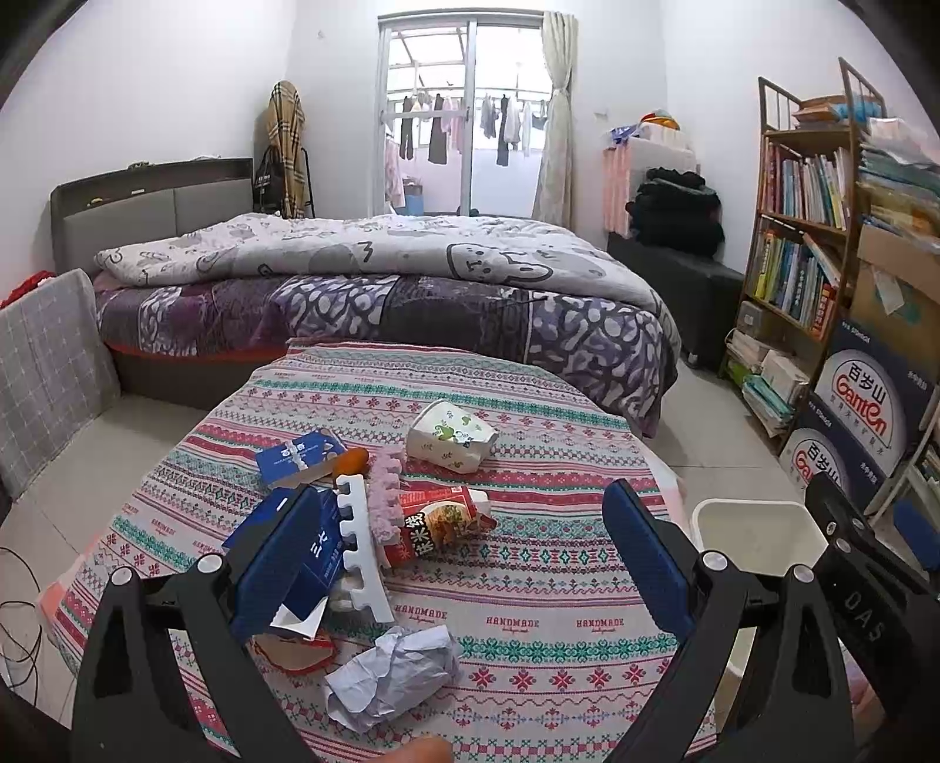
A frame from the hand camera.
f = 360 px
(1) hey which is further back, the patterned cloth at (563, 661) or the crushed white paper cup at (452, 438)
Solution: The crushed white paper cup
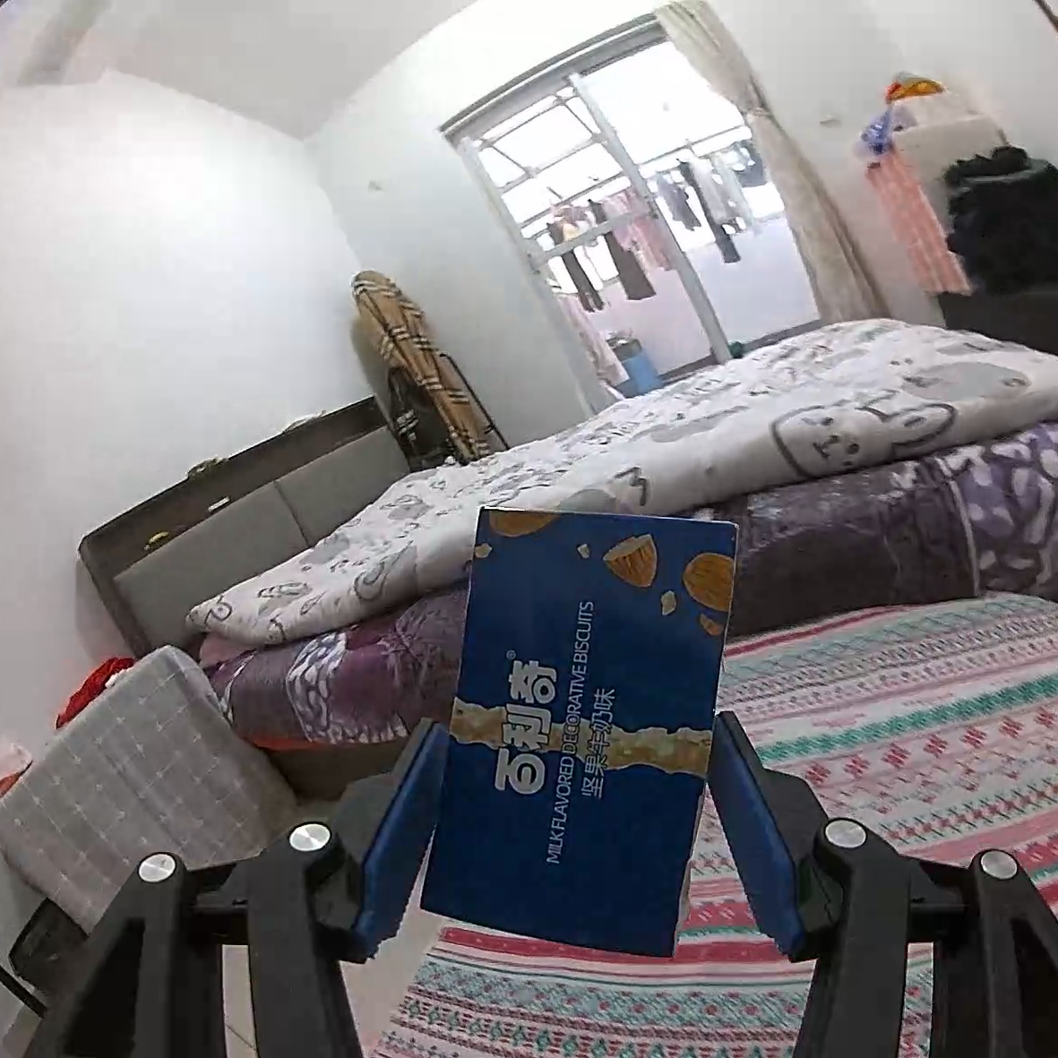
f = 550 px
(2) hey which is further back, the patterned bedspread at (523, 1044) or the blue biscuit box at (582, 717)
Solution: The patterned bedspread
